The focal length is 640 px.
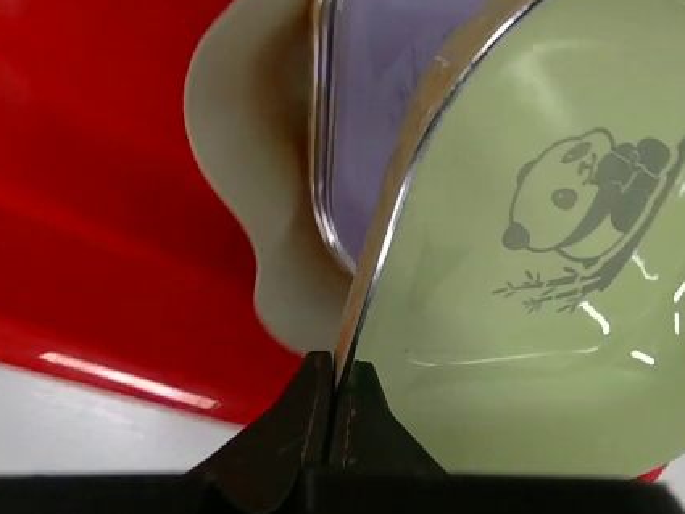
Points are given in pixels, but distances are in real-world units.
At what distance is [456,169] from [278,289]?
77 mm

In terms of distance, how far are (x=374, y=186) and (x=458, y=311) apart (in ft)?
0.219

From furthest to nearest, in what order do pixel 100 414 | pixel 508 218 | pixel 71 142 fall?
pixel 100 414 > pixel 71 142 > pixel 508 218

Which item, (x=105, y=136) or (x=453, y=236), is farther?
(x=105, y=136)

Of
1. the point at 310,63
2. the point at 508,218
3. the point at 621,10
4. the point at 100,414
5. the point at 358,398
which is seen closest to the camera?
the point at 358,398

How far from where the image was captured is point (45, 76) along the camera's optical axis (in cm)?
21.2

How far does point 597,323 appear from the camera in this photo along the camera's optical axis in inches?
7.67

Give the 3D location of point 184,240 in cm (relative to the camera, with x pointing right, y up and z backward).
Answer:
(-6.2, 0.6, -25.1)

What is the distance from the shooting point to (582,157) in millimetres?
161

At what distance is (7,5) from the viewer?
201mm

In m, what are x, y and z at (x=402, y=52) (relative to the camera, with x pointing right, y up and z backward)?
(0.020, 0.069, -0.218)

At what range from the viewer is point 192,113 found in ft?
0.569

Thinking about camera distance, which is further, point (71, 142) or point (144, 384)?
point (71, 142)

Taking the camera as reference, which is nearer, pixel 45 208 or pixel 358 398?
pixel 358 398

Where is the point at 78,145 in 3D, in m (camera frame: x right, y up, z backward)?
(-0.091, 0.038, -0.224)

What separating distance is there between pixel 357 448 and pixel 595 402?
0.458ft

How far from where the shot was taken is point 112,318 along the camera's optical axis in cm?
19.7

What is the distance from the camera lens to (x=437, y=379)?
7.38 inches

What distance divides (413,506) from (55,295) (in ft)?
0.593

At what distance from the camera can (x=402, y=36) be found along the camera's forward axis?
21.6cm

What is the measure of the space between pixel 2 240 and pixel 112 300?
0.121ft

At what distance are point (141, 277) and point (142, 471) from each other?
10.8 cm

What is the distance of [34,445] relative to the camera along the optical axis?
0.262 metres
